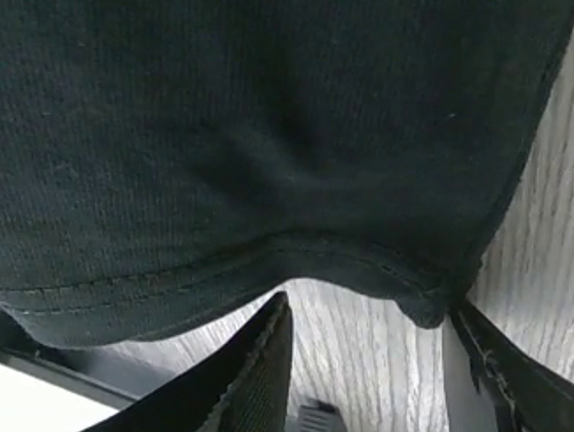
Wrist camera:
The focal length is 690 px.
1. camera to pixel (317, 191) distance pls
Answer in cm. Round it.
Estimated at 11 centimetres.
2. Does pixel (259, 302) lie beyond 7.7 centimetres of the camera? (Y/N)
Y
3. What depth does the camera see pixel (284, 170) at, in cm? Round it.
It's 10 centimetres away.
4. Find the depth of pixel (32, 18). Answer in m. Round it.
Maybe 0.08 metres.
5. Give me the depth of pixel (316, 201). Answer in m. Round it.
It's 0.11 metres away.
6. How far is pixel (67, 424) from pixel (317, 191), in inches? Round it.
8 inches or so.
